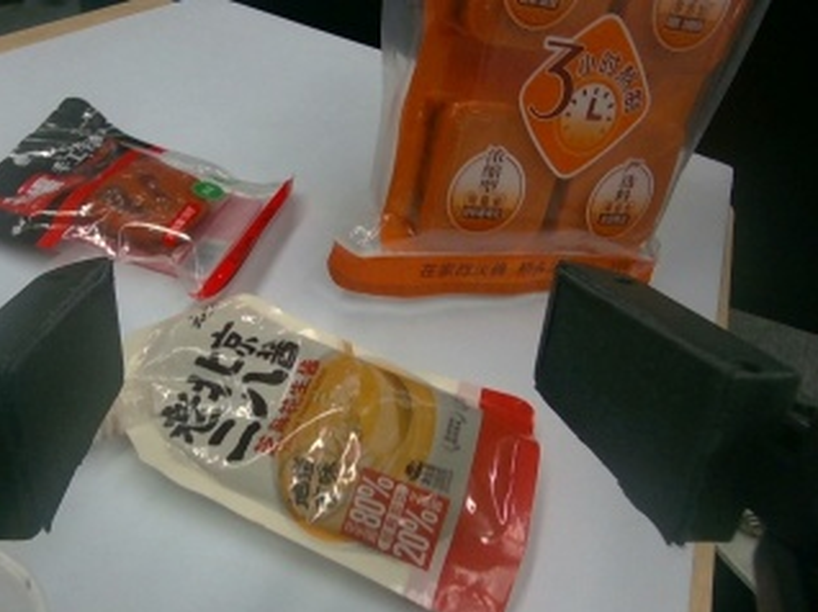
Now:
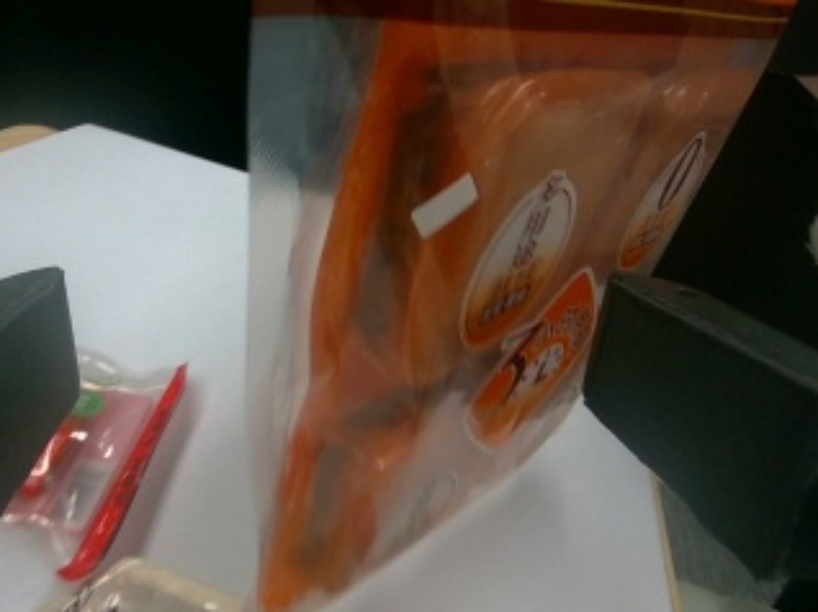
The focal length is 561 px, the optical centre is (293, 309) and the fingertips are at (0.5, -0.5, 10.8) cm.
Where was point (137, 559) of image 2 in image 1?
[251, 295]
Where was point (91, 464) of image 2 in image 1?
[212, 241]
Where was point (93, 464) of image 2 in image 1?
[214, 241]
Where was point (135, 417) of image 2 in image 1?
[247, 213]
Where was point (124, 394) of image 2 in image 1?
[239, 198]
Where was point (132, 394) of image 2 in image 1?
[246, 198]
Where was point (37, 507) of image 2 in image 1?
[174, 257]
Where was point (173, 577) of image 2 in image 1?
[276, 309]
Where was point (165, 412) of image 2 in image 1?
[273, 210]
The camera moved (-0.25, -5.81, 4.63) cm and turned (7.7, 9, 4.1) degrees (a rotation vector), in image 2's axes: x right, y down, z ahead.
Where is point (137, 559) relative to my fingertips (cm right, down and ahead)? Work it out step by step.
Match in image 1: (251, 295)
Lens distortion: small
Without the rotation = (251, 295) rotated by (-7.7, -9, -4.1) degrees = (162, 378)
Disparity in y = 378 - 559 = -181 px
Pixels from centre = 378 - 309 = 69 px
Depth = (focal length * move down - pixels from centre * move ahead) / disparity = (561 * (-5.81) - 69 * 4.63) / (-181) = (-3259.41 - 319.47) / (-181) = -3578.88 / (-181) = 19.8 cm
Right of the camera = (x - centre x) * depth / focal length = (137 - 293) * 19.8 / 561 = -5.5 cm
Down from the camera = (y - centre y) * depth / focal length = (559 - 309) * 19.8 / 561 = 8.8 cm
Offset = (right, down, depth) - fingertips = (-5.5, 8.8, 19.8) - (0.5, -0.5, 10.8) = (-6.0, 9.3, 9.0) cm
Between the fingers? no
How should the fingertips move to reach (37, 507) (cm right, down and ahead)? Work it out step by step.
Match in image 1: (174, 257)
Lens distortion: small
Without the rotation = (174, 257) rotated by (-7.7, -9, -4.1) degrees = (77, 344)
Disparity in y = 344 - 507 = -163 px
Pixels from centre = 344 - 309 = 35 px
Depth = (focal length * move down - pixels from centre * move ahead) / disparity = (561 * (-5.81) - 35 * 4.63) / (-163) = (-3259.41 - 162.05) / (-163) = -3421.46 / (-163) = 21.0 cm
Right of the camera = (x - centre x) * depth / focal length = (37 - 293) * 21.0 / 561 = -9.6 cm
Down from the camera = (y - centre y) * depth / focal length = (507 - 309) * 21.0 / 561 = 7.4 cm
Offset = (right, down, depth) - fingertips = (-9.6, 7.4, 21.0) - (0.5, -0.5, 10.8) = (-10.1, 7.9, 10.2) cm
Between the fingers? no
